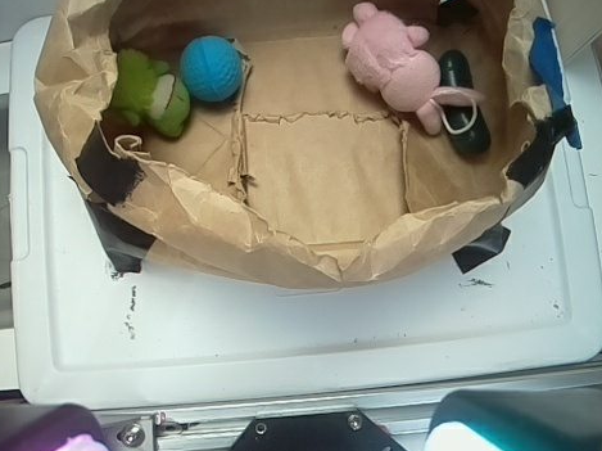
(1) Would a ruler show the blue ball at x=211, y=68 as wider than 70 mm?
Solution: no
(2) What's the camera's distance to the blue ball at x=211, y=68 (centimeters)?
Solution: 26.2 cm
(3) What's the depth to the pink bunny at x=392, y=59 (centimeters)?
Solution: 25.5 cm
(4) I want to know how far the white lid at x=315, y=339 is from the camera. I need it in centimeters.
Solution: 28.6 cm
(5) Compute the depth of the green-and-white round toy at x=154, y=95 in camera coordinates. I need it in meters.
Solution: 0.271 m
